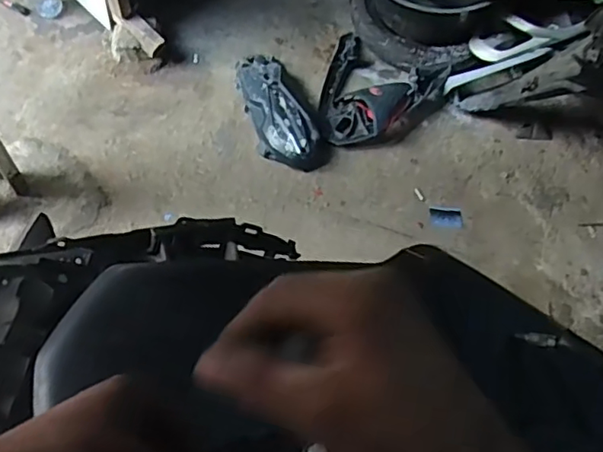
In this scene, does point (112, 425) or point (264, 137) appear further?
point (264, 137)

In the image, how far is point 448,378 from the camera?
0.229m

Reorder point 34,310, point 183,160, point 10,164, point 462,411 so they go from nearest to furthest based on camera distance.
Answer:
1. point 462,411
2. point 34,310
3. point 10,164
4. point 183,160

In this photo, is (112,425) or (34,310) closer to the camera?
(112,425)

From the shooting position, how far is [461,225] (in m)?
1.557

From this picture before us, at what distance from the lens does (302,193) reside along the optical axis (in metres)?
1.582

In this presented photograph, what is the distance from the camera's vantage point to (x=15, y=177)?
4.775 ft

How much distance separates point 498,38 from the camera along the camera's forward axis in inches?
65.94

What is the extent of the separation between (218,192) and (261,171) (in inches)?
5.09

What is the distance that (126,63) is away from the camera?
5.703 ft

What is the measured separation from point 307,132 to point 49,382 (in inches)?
47.94

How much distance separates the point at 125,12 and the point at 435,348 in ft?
5.487

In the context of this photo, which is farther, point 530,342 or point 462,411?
point 530,342

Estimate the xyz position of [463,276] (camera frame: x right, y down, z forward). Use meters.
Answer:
(0.161, 0.050, 0.590)

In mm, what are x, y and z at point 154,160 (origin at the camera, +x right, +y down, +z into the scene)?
(-401, -178, 1623)

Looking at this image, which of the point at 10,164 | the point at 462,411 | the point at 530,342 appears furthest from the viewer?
the point at 10,164

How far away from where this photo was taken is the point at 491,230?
5.097ft

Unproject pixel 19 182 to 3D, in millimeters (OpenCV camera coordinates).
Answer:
(-692, -107, 1458)

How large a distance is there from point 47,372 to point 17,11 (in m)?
1.765

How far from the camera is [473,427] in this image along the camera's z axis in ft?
0.734

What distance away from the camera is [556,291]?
148.7cm

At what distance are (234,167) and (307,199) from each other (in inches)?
8.69

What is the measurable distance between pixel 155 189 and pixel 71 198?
210 mm
